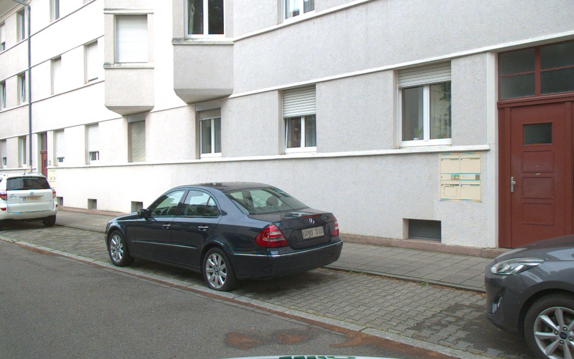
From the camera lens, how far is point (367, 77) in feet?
32.6

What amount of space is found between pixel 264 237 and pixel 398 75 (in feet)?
16.2

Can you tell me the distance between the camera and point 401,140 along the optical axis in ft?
31.5

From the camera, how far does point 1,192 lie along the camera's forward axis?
1476cm

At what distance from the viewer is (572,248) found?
397cm

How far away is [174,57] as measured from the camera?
42.0 feet

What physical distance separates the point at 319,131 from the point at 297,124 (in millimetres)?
1440

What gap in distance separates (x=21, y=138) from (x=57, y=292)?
2091cm

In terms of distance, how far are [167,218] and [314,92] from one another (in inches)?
193

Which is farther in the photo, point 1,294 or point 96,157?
point 96,157

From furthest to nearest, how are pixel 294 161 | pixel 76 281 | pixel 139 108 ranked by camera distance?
pixel 139 108, pixel 294 161, pixel 76 281

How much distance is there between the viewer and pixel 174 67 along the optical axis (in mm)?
12774

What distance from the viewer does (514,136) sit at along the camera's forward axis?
26.8 ft

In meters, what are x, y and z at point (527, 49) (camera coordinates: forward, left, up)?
(7.99, -3.90, 2.01)

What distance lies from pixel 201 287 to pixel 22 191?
1038 cm

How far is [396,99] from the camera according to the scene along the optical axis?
9548 millimetres

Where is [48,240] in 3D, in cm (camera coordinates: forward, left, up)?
(1258, 633, -158)

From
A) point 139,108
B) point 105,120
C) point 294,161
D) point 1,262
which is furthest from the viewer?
point 105,120

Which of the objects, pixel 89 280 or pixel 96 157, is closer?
pixel 89 280

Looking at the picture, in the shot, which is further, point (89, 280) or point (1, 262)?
point (1, 262)

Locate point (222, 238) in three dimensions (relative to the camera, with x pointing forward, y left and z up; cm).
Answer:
(668, 96, -82)

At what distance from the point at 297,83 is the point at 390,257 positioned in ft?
15.2

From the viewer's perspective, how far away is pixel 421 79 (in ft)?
30.5
